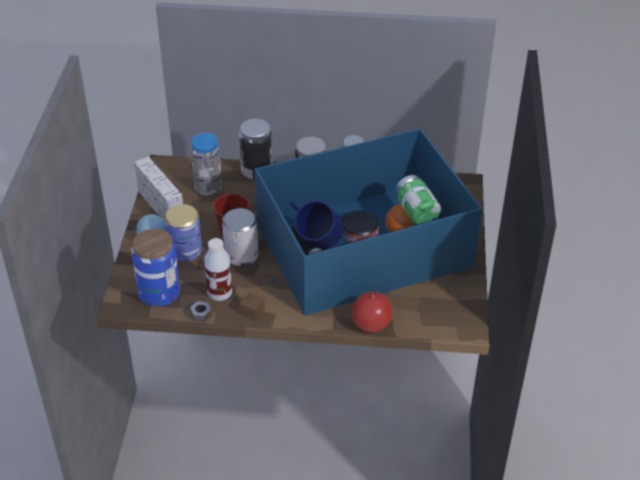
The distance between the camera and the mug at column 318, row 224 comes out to 7.6 feet.
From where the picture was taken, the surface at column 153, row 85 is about 14.7 feet away.
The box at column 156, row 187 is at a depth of 7.9 feet.
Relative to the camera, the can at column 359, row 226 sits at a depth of 7.8 feet.
